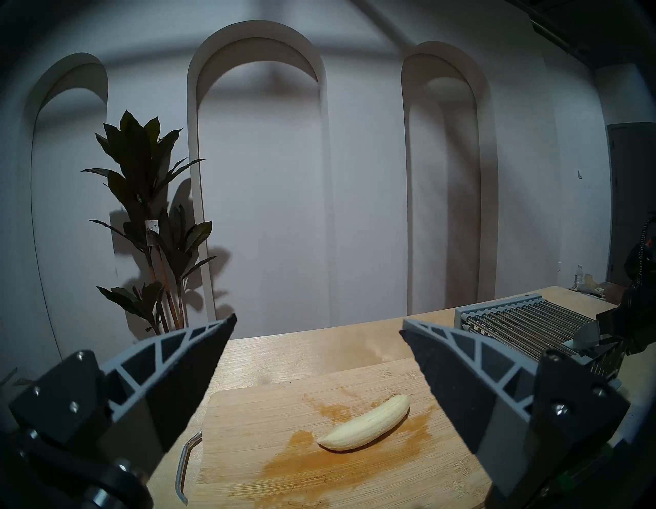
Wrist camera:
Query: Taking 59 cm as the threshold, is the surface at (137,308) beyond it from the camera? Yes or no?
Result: Yes
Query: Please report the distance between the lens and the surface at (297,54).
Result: Around 151 cm
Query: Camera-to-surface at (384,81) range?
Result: Around 147 cm
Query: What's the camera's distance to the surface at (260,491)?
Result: Around 20 cm
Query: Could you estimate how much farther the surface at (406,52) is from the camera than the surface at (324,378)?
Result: Around 109 cm
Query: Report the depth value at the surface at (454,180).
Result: Around 188 cm
